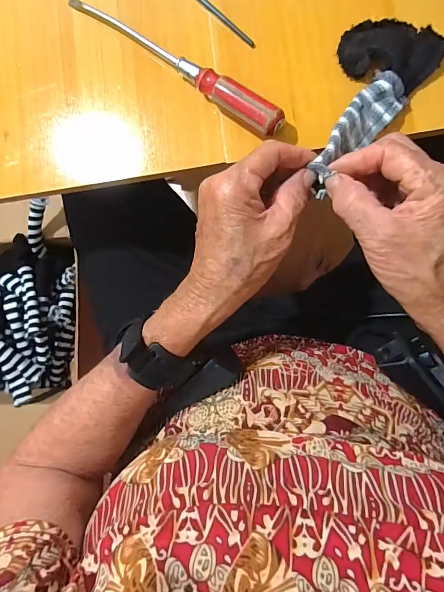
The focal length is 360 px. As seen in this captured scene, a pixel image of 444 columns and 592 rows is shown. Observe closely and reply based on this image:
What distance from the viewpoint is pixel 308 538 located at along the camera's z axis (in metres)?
0.21

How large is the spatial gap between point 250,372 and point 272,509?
4.31 inches

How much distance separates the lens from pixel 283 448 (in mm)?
265

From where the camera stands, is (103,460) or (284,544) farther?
(103,460)

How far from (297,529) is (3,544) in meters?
0.17

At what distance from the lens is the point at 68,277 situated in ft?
2.02

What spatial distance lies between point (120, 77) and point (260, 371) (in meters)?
0.30

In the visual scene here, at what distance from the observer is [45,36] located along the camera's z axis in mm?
333

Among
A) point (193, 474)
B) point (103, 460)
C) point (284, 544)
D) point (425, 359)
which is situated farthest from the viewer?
point (103, 460)

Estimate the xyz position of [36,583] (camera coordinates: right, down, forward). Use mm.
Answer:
(-100, 153, 214)

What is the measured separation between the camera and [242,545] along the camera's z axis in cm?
20.7

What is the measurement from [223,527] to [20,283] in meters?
0.53

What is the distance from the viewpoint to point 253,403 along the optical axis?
29.3cm

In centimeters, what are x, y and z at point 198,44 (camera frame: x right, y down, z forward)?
(-2.2, -23.2, 31.2)

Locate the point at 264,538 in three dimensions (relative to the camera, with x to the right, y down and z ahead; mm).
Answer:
(22, 128, 210)

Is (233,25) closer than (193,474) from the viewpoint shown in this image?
No

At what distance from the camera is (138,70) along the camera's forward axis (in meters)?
0.32

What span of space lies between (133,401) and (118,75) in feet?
0.96

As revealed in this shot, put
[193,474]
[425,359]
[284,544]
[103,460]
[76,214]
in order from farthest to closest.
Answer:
[76,214], [103,460], [425,359], [193,474], [284,544]

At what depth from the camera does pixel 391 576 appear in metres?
0.20

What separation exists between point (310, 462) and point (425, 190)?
0.598 ft

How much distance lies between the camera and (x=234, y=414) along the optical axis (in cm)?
29.3
